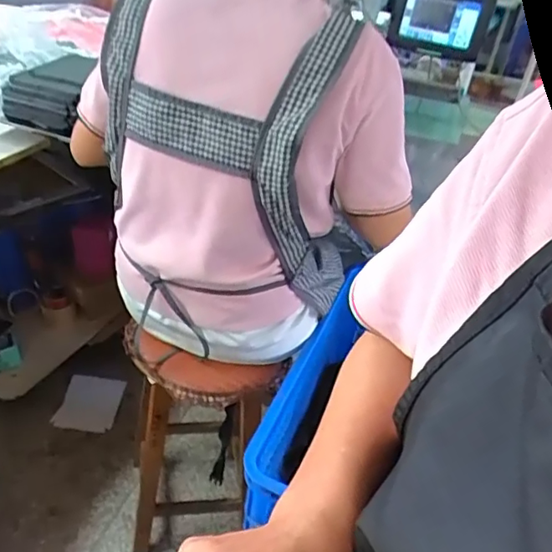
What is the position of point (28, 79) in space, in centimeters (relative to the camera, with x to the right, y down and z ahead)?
(-52.1, -41.3, 114.2)

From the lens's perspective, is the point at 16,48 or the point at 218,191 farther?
the point at 16,48

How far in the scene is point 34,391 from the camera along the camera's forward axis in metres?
1.52

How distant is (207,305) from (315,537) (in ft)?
2.00

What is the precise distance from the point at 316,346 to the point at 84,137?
535 mm

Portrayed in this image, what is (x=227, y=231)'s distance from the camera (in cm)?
73.0

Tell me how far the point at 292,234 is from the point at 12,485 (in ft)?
3.92

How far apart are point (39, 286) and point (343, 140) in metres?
1.19

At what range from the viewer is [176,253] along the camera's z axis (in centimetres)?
77.7

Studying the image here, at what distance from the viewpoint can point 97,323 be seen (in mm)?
1579

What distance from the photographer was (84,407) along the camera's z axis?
159.1 centimetres

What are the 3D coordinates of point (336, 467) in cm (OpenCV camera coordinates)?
(3.5, 11.0, 31.4)

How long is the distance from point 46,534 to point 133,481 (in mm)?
236

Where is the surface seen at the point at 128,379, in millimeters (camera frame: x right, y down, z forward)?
(-470, 329, 1717)

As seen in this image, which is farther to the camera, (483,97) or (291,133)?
(483,97)

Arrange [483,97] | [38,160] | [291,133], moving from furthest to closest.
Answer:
[483,97] > [38,160] > [291,133]

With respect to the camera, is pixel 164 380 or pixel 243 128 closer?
pixel 243 128

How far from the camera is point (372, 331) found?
0.40 m

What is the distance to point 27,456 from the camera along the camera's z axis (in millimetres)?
1502

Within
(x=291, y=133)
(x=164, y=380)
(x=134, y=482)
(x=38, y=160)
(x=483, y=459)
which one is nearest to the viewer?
(x=483, y=459)

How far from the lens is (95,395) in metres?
1.64

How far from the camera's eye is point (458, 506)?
22.0 centimetres

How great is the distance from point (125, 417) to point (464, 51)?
132.2 cm
